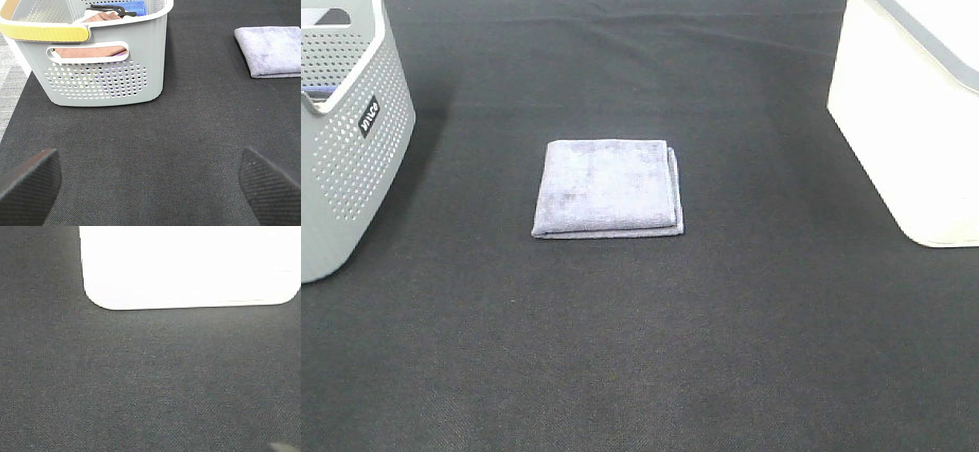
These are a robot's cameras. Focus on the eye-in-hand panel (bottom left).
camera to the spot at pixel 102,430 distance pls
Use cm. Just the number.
39.9

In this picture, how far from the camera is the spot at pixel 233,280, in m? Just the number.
0.468

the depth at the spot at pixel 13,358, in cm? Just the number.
43.2

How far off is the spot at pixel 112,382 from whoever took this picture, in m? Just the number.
0.429

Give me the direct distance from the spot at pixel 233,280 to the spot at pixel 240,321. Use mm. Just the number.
46

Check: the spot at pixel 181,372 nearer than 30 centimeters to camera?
no

